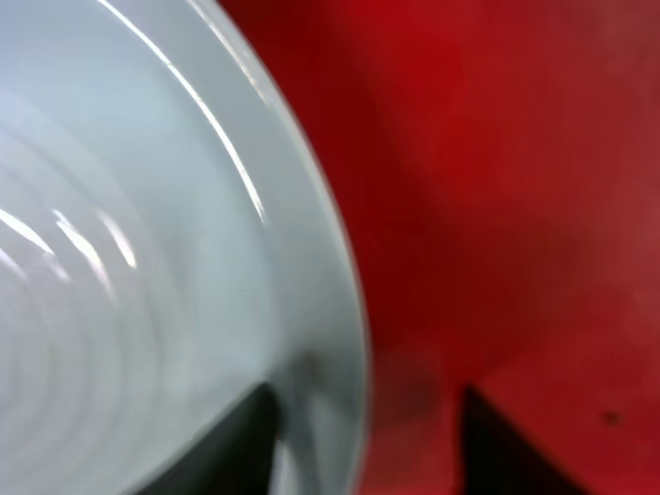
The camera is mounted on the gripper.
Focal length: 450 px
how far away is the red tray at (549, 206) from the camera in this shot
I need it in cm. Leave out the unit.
9
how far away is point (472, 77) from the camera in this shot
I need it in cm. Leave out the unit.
8
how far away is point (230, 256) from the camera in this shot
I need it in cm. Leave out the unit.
9
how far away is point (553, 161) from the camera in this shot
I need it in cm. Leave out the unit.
9
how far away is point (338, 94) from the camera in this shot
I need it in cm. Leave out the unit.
9
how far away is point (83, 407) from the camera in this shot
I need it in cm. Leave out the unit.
10
